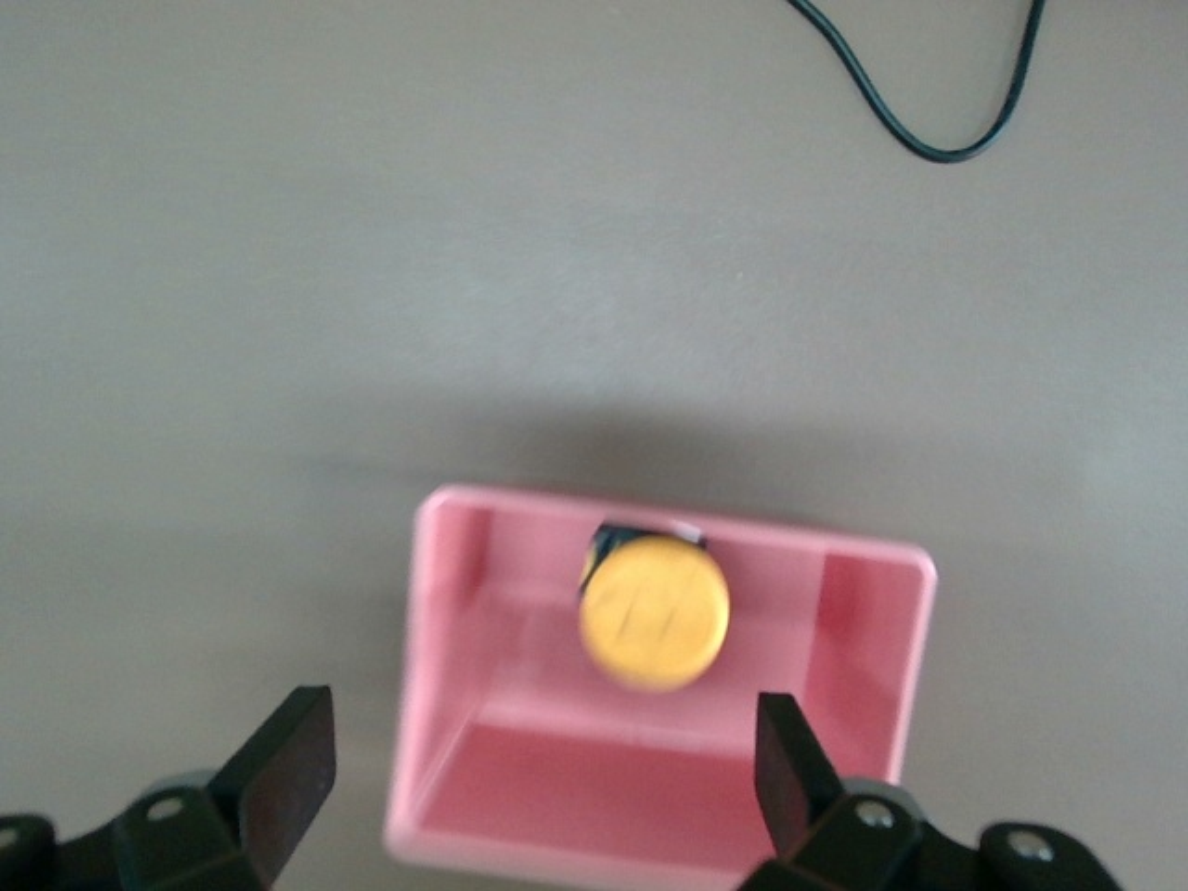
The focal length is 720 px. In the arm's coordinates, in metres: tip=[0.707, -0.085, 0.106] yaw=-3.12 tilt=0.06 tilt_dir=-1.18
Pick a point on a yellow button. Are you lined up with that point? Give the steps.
Yellow button: pixel (658, 602)
Where the gripper would land: (574, 586)
Error right in the picture: about 0.026 m
Error up in the picture: about 0.015 m, after correcting for the viewing angle (in raw pixels, the point is below the landing spot)
Picture right, in the arm's axes = (cos(yaw), sin(yaw)) = (cos(-3.12), sin(-3.12)) = (-1.000, -0.022)
Picture up, in the arm's axes = (-sin(yaw), cos(yaw)) = (0.022, -1.000)
Move = error right * picture right + error up * picture up = 0.026 * (-1.000, -0.022) + 0.015 * (0.022, -1.000) = (-0.026, -0.016) m
Goal = tip + move = (0.707, -0.085) + (-0.026, -0.016) = (0.681, -0.101) m
Length of the move = sqrt((-0.026)^2 + (-0.016)^2) = 0.031 m
Lined up (within 0.02 m)? 0.031 >= 0.02, so no
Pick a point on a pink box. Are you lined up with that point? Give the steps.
Pink box: pixel (546, 771)
Where the gripper would land: (574, 586)
Error right in the picture: about -0.010 m
Error up in the picture: about -0.063 m
Picture right, in the arm's axes = (cos(yaw), sin(yaw)) = (cos(-3.12), sin(-3.12)) = (-1.000, -0.022)
Picture up, in the arm's axes = (-sin(yaw), cos(yaw)) = (0.022, -1.000)
Move = error right * picture right + error up * picture up = -0.010 * (-1.000, -0.022) + (-0.063) * (0.022, -1.000) = (0.009, 0.063) m
Goal = tip + move = (0.707, -0.085) + (0.009, 0.063) = (0.716, -0.022) m
Length of the move = sqrt(0.009^2 + 0.063^2) = 0.064 m
Lined up (within 0.02 m)? 0.064 >= 0.02, so no
